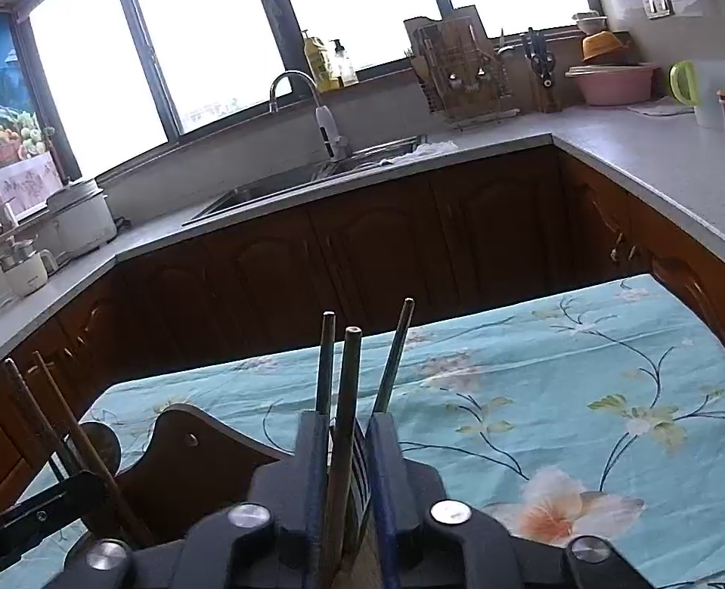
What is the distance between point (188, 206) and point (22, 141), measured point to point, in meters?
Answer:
1.01 meters
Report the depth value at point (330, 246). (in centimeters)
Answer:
134 centimeters
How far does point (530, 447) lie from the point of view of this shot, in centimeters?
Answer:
33 centimeters
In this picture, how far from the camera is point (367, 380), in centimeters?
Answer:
47 centimeters
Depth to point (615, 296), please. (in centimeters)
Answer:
47 centimeters
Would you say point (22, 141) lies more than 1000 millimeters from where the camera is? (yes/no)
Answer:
yes
